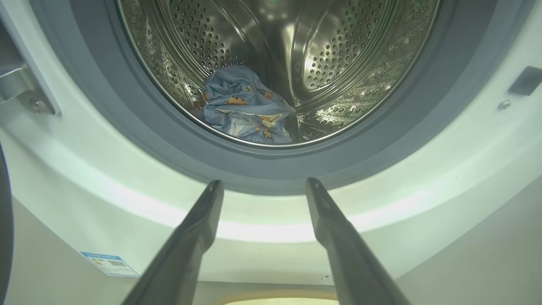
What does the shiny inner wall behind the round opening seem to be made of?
Metal, likely stainless steel
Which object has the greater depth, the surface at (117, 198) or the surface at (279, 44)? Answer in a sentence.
The surface at (279, 44) is further away.
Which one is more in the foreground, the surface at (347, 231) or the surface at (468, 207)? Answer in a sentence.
The surface at (347, 231) is the nearer one.
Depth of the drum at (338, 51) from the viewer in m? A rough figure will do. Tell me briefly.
0.45 meters.
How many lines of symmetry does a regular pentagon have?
A regular pentagon has five lines of symmetry.
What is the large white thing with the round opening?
It is a front-loading washing machine.
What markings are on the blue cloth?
Orange and pale printed shapes
